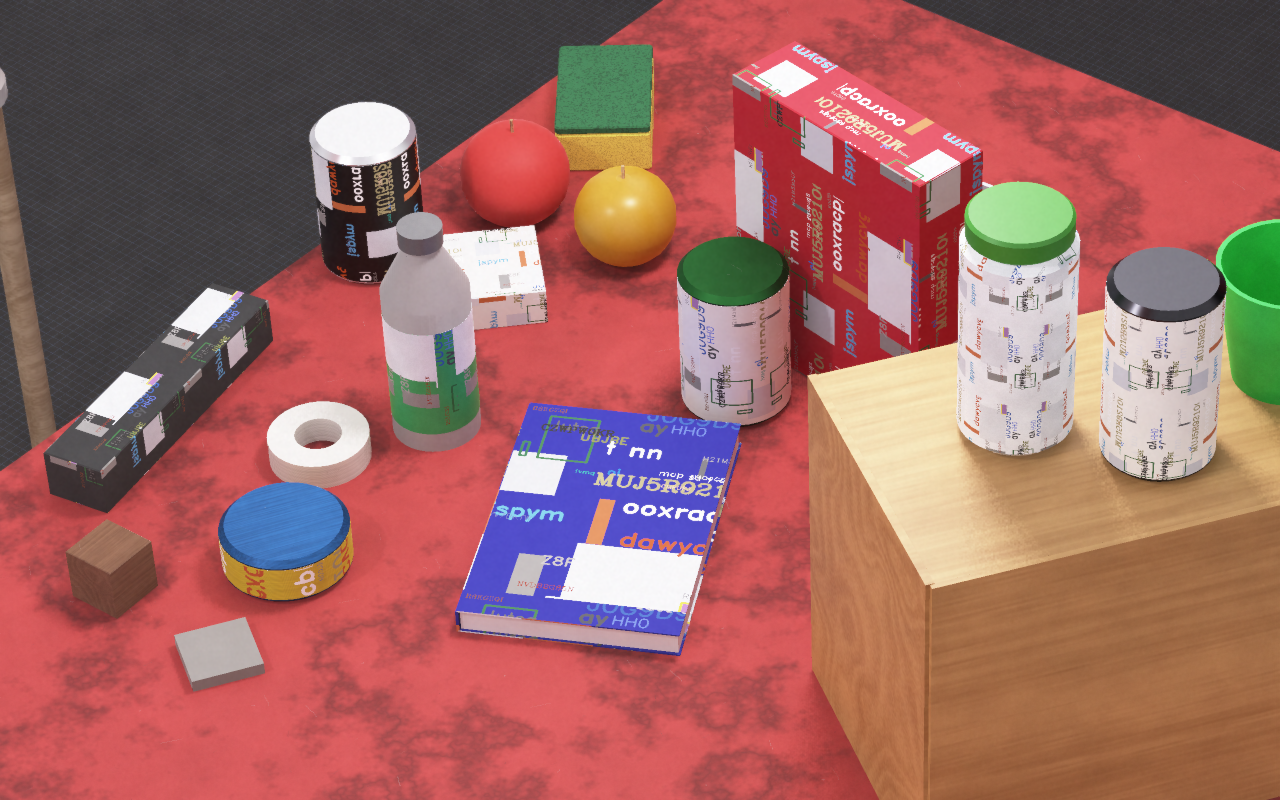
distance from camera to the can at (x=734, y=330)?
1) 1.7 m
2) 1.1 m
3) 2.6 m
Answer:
3)
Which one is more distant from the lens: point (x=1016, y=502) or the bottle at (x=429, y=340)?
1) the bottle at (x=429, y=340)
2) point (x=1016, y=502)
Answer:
1)
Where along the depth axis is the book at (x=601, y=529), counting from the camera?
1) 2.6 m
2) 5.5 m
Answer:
1)
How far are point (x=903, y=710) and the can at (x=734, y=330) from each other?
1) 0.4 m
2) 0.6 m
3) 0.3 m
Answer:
1)
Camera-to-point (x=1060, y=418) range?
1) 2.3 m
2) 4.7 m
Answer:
1)
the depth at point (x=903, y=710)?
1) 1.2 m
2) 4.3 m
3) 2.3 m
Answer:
3)
